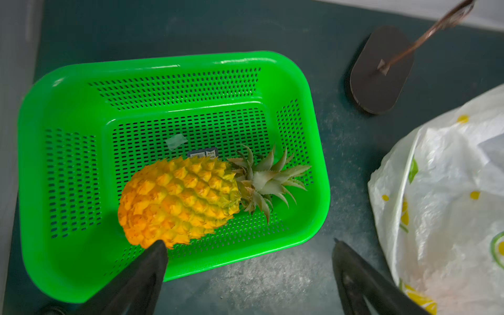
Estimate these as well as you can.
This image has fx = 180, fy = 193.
Which is closer to the manipulator's fingertips, the white plastic bag at (436, 184) or the pineapple at (182, 197)?
1. the white plastic bag
2. the pineapple
2. the pineapple
